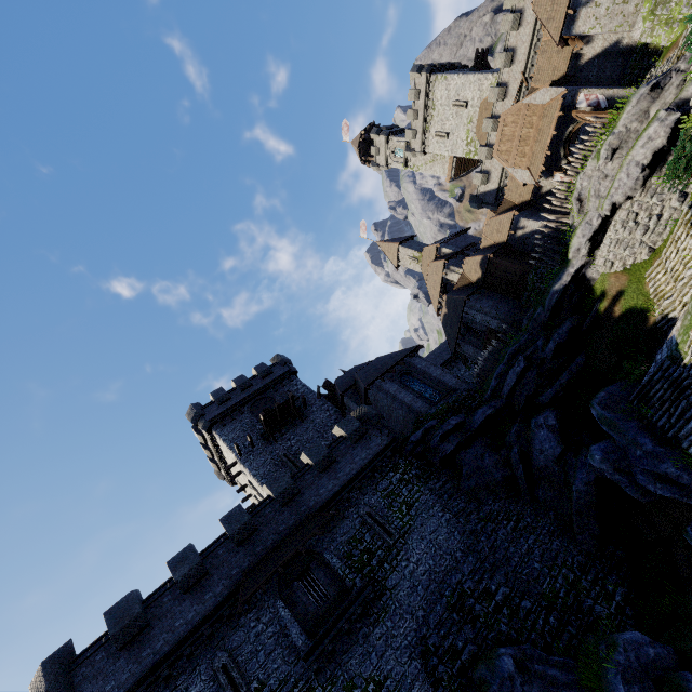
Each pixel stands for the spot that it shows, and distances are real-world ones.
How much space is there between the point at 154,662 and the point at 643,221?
104 feet

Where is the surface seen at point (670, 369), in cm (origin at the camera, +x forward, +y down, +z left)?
(1395, 94, -1310)

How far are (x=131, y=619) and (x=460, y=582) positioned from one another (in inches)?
614

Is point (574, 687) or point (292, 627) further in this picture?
point (292, 627)

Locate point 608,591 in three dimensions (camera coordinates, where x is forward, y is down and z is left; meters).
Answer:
(15.86, 11.28, -12.02)

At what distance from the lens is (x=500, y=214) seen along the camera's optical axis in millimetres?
33625

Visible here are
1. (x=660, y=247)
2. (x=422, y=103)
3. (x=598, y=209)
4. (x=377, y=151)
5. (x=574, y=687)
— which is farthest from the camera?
(x=377, y=151)

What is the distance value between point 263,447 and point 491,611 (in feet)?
67.2

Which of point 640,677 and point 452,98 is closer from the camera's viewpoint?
point 640,677

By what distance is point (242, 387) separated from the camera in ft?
115

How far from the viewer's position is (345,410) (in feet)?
108

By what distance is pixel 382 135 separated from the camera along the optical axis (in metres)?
61.5

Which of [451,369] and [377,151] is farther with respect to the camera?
[377,151]

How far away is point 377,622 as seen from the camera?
1625 centimetres

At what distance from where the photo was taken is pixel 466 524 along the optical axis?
763 inches

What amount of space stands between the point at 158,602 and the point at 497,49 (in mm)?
102100

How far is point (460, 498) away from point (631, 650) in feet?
29.9

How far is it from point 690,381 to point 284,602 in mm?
20200

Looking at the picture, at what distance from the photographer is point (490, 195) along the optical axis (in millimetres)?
45781

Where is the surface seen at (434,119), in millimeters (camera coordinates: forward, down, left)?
(51750, -33880, -13180)

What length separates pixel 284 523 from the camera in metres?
19.5

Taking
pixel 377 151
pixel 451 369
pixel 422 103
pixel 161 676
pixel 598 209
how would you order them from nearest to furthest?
pixel 161 676, pixel 598 209, pixel 451 369, pixel 422 103, pixel 377 151

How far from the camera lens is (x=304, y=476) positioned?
71.2 feet
